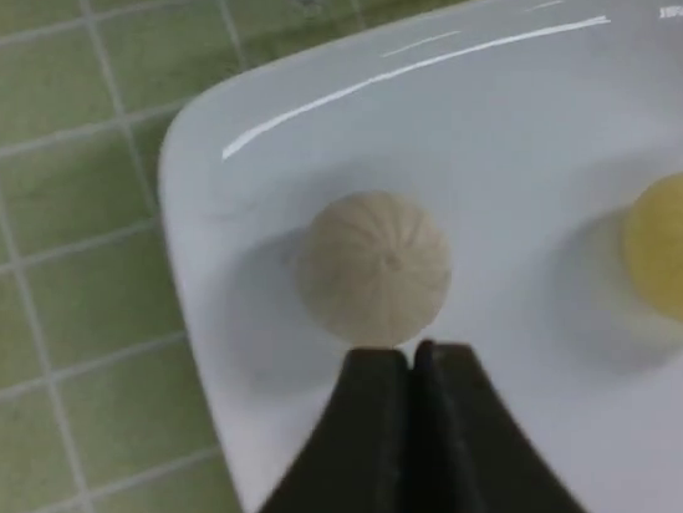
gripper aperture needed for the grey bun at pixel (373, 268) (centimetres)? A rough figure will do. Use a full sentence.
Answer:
The breadth of the grey bun at pixel (373, 268) is about 5 cm.
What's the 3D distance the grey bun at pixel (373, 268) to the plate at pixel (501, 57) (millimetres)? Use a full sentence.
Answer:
The 3D distance between the grey bun at pixel (373, 268) and the plate at pixel (501, 57) comes to 109 mm.
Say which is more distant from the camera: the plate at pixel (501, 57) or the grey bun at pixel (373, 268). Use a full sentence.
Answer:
Of the pair the plate at pixel (501, 57) and the grey bun at pixel (373, 268), the one farther out is the plate.
